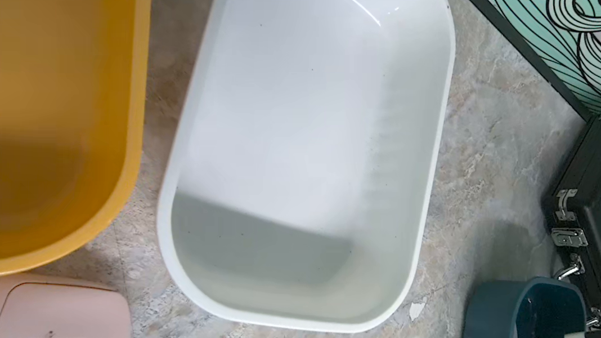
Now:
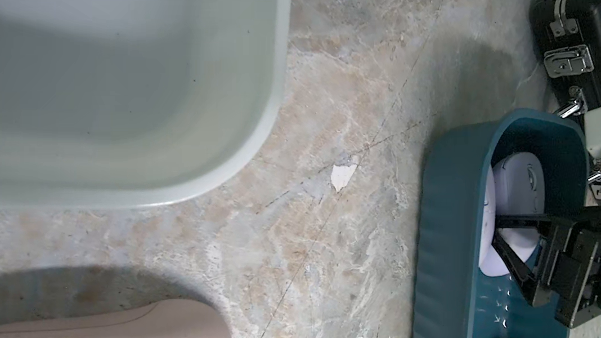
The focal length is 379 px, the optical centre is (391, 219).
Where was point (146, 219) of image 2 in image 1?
[312, 331]
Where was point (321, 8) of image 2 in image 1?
hidden
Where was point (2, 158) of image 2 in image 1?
[261, 292]
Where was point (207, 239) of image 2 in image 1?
out of view
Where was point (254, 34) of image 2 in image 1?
[400, 240]
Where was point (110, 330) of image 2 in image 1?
out of view
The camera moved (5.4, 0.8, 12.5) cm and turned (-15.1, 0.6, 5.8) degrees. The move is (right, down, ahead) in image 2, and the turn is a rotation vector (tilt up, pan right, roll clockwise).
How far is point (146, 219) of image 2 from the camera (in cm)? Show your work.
Same point in image 1: (312, 331)
Lens distortion: small, but non-square pixels can throw off triangulation
Estimated depth ≈ 17.5 cm
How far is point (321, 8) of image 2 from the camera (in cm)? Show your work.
Same point in image 1: hidden, so can't triangulate
Estimated depth ≈ 21.6 cm
